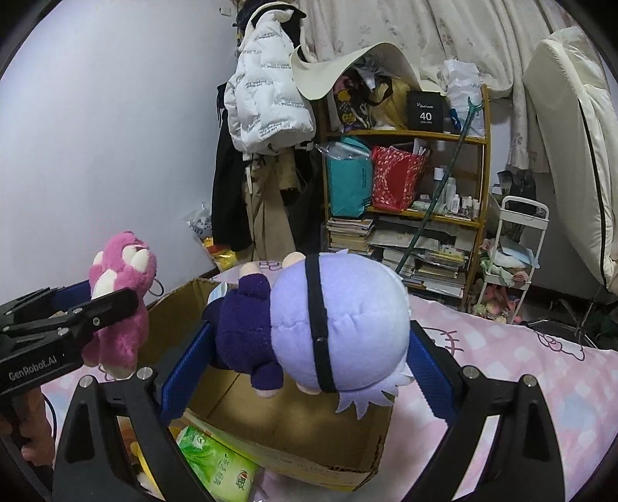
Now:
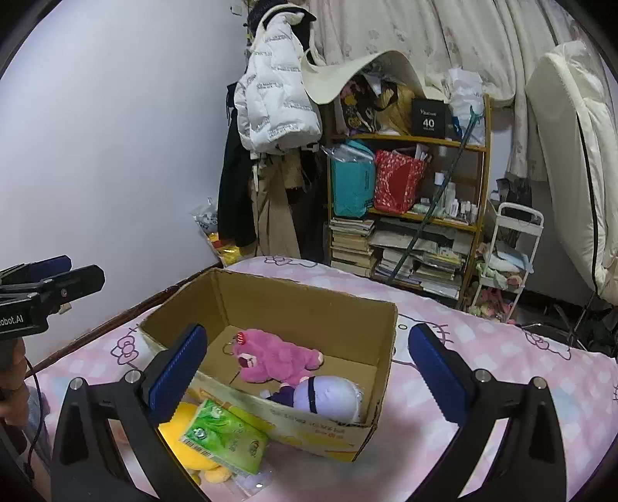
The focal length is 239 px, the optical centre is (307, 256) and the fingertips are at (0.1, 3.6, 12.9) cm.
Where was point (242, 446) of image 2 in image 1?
[228, 479]
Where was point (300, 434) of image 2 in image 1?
[290, 469]
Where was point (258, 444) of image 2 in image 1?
[247, 475]
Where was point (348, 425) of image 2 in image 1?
[342, 470]
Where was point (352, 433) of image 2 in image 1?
[348, 475]
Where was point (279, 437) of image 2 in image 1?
[269, 466]
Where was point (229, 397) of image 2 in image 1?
[209, 429]
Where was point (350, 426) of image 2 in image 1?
[344, 470]
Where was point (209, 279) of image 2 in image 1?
[191, 292]
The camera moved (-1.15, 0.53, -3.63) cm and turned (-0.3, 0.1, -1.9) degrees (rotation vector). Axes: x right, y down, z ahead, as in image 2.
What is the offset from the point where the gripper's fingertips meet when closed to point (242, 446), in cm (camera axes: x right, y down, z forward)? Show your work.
Match in image 1: (228, 479)
Lens distortion: too large to triangulate
Estimated depth ~ 15.8 cm
Right of the camera ~ -5.9 cm
Down from the camera ~ 17.2 cm
Offset = (right, down, depth) - fingertips = (-5.9, 17.2, 15.8) - (0.1, 3.6, 12.9) = (-6.0, 13.6, 2.9) cm
Is that point where the fingertips would close? no
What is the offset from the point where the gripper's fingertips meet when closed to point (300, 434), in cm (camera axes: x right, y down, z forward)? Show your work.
Match in image 1: (290, 469)
Lens distortion: too large to triangulate
Estimated depth ~ 15.5 cm
Right of the camera ~ -0.6 cm
Down from the camera ~ 14.5 cm
Offset = (right, down, depth) - fingertips = (-0.6, 14.5, 15.5) - (0.1, 3.6, 12.9) = (-0.7, 10.9, 2.6) cm
Is that point where the fingertips would close? no
